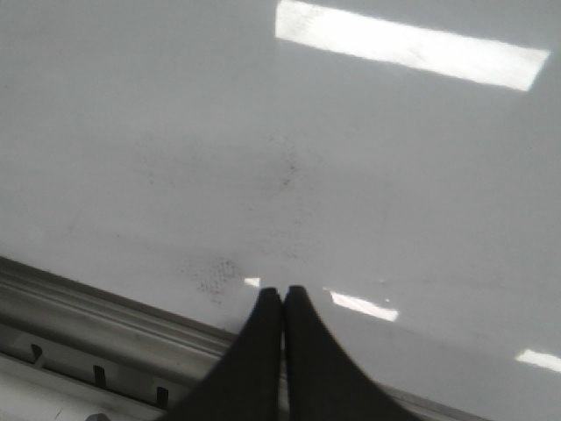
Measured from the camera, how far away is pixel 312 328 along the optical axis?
3.52 inches

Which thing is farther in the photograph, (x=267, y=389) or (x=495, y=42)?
(x=495, y=42)

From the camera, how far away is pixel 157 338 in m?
0.149

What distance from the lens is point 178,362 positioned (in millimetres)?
146

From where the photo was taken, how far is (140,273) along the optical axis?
0.159 m

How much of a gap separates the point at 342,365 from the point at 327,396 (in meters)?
0.010

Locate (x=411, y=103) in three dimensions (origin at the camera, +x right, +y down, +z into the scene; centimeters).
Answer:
(4.6, -3.6, 15.7)

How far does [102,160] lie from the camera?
0.536 ft

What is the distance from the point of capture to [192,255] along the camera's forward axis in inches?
6.24

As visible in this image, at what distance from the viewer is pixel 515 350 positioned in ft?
0.494

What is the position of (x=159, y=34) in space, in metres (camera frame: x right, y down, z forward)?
(-0.048, -0.064, 0.166)

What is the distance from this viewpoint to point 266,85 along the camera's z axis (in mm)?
161

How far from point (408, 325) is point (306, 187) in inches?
2.40

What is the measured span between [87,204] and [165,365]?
0.216 ft

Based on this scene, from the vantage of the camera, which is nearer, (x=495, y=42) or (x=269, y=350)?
(x=269, y=350)

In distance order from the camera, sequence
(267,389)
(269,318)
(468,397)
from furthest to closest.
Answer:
(468,397), (269,318), (267,389)

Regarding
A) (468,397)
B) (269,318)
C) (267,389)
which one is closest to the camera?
(267,389)

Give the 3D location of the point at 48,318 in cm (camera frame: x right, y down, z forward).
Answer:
(-8.2, 4.1, 15.2)

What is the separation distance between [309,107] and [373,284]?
6.9cm

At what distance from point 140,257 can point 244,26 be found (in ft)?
0.311

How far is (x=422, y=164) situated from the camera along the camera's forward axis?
156 mm

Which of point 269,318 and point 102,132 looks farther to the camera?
point 102,132

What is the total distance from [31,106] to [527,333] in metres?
0.200
